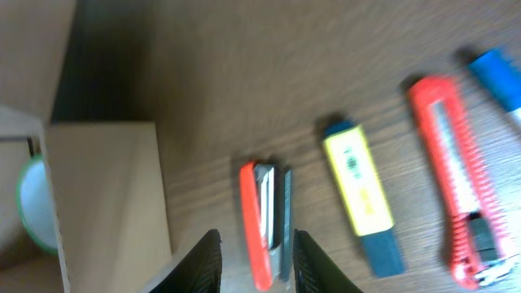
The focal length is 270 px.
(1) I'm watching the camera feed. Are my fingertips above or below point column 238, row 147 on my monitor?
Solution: The fingertips appear below point column 238, row 147 in the photo.
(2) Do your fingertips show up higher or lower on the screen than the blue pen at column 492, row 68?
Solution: The fingertips are lower in the frame.
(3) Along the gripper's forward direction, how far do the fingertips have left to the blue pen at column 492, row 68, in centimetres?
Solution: 9.3 centimetres more.
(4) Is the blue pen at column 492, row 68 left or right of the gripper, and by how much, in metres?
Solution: It's 0.142 metres right.
